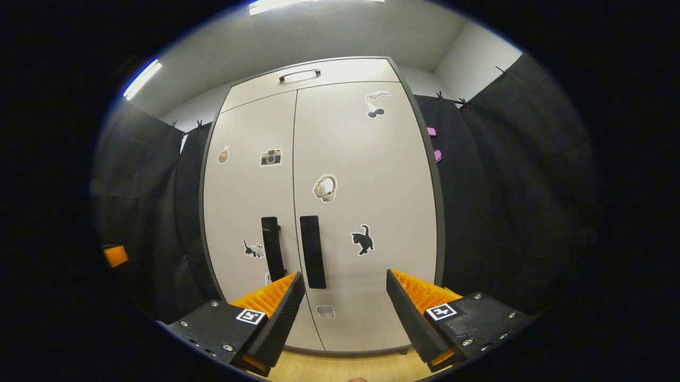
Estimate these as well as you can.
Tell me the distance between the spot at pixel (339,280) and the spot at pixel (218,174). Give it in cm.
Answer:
Roughly 38.6 cm.
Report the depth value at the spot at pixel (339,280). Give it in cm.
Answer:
About 28.1 cm.
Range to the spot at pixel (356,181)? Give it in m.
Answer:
I'd say 0.296 m.
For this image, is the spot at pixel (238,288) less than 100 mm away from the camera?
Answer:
Nope.
